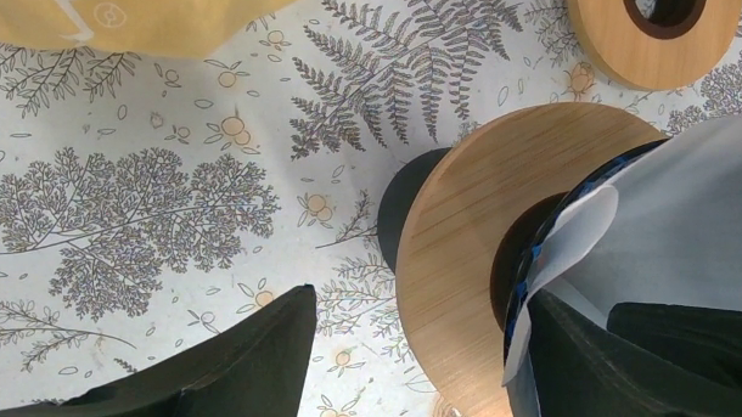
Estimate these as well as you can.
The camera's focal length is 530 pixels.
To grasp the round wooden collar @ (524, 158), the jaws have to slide right.
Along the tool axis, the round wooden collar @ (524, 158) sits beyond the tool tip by 4.5 centimetres.
